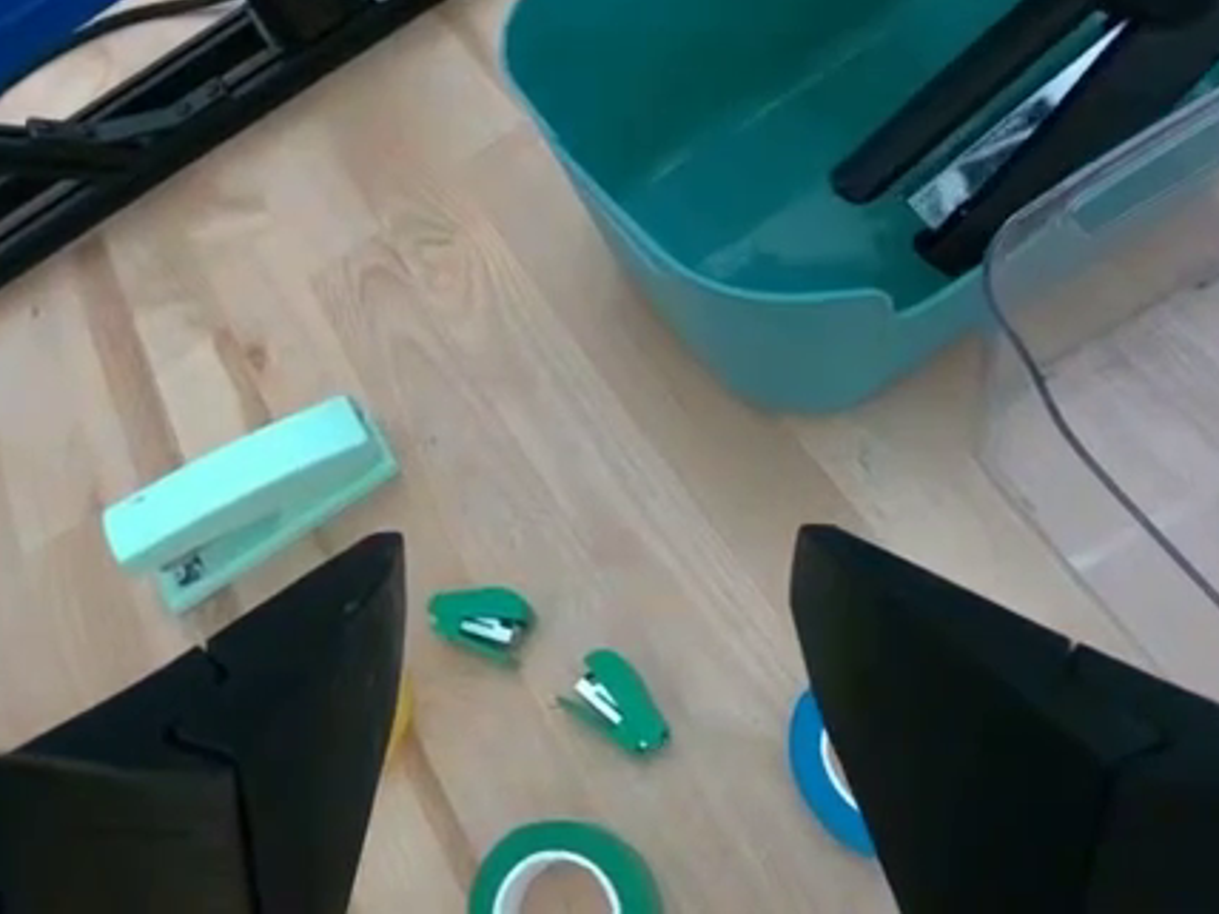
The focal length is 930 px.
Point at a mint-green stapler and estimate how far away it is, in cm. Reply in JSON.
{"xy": [249, 499], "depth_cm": 37.6}
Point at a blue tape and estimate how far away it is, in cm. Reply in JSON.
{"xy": [810, 787], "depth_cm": 29.2}
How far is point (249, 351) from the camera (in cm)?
46.8
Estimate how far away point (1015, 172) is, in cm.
28.8
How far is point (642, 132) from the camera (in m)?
0.414
